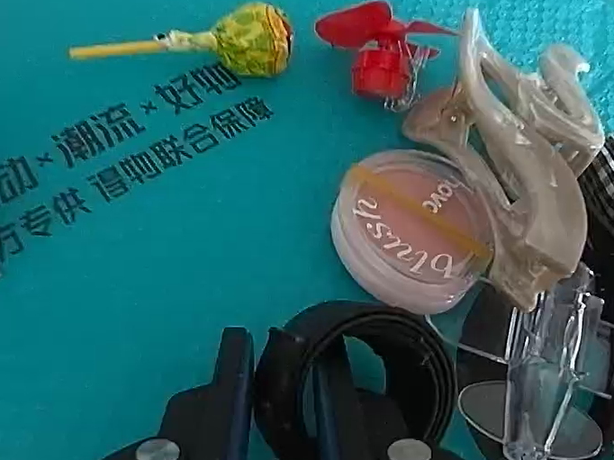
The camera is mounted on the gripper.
whats closer to the camera the round pink blush compact or the black tape roll
the black tape roll
